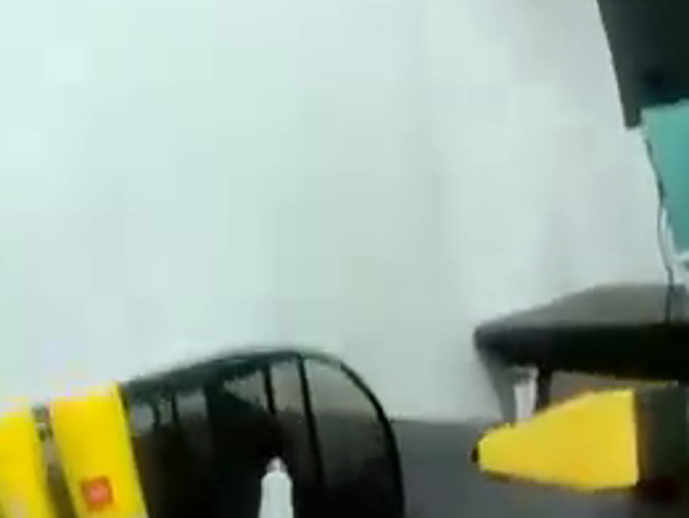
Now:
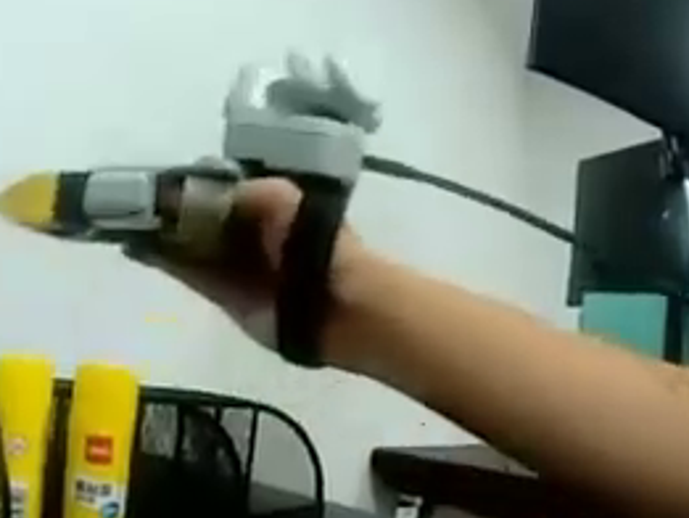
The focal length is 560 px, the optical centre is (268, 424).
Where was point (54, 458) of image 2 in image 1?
[64, 509]
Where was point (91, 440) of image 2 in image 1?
[85, 484]
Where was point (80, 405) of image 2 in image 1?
[64, 447]
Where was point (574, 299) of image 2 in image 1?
[632, 120]
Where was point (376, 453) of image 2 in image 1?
[478, 332]
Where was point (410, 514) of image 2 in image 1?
[528, 387]
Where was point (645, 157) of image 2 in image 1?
out of view
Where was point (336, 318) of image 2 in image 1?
moved
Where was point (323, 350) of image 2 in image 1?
moved
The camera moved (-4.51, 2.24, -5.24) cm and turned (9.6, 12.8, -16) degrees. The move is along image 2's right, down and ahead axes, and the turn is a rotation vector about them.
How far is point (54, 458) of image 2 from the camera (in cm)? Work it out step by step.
In image 1: (64, 509)
Lens distortion: too large to triangulate
Depth by eye: about 24.5 cm
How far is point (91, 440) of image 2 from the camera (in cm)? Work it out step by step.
In image 1: (85, 484)
Lens distortion: too large to triangulate
Depth by eye: about 23.3 cm
